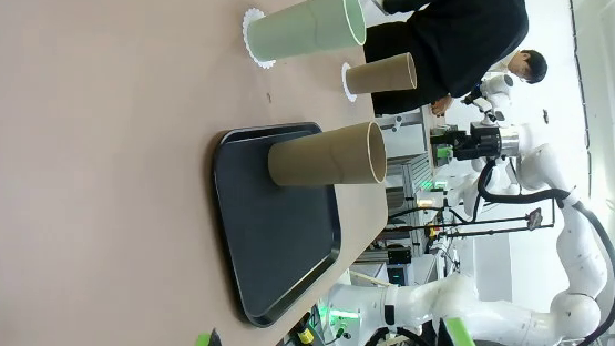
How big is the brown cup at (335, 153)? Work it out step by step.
Physical size ≈ 16.9 cm
Opposite edges: (268, 155), (384, 152)
Size in the image = √((384 - 268)² + (155 - 152)²) = 116 px
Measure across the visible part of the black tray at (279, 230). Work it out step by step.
Physical size ≈ 26.3 cm
Opposite edges: (259, 128), (296, 298)
Size in the image = √((296 - 259)² + (298 - 128)²) = 174 px
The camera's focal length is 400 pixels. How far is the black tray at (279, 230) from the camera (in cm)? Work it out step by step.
Distance = focal length · physical size / size in the image = 400 · 26.3 / 174 = 60.5 cm
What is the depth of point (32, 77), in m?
0.246
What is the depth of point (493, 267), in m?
2.475
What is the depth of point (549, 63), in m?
2.997
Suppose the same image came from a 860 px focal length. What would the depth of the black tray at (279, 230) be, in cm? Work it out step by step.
Distance = focal length · physical size / size in the image = 860 · 26.3 / 174 = 130.0 cm
